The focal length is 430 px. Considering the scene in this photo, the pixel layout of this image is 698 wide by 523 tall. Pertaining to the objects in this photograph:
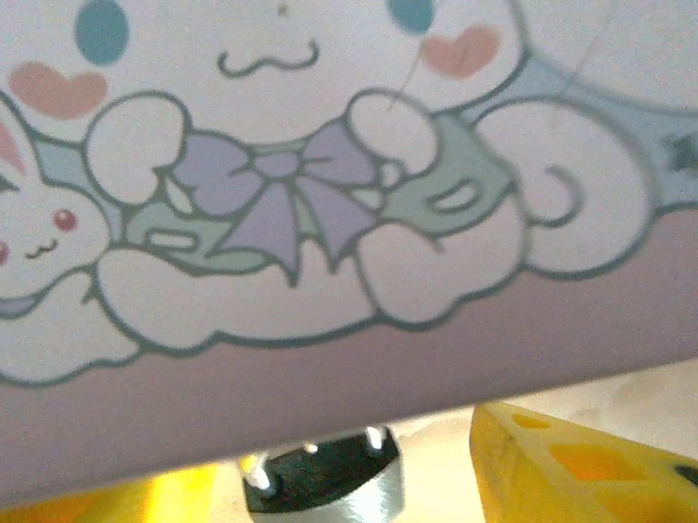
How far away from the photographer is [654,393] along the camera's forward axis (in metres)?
0.12

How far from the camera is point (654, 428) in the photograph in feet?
0.39

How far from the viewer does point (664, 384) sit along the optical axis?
0.394ft

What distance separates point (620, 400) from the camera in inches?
4.65

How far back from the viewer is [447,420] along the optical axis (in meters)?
0.11

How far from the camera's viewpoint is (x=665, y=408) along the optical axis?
0.12 m
